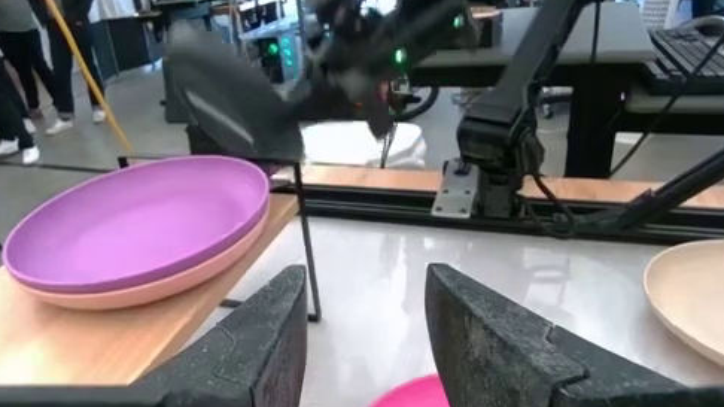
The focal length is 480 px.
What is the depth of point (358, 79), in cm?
39.4
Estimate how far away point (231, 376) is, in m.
0.06
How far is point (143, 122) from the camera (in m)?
3.73
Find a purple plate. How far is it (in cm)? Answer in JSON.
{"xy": [146, 219], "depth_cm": 40.1}
